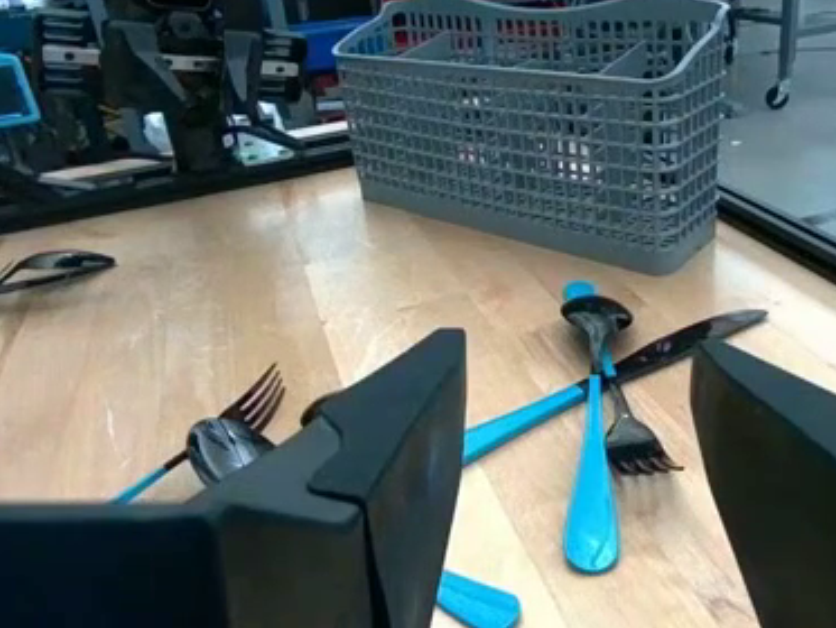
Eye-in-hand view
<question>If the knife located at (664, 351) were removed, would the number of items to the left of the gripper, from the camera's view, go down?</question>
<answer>no</answer>
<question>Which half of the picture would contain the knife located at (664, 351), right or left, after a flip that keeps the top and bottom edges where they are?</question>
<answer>left</answer>
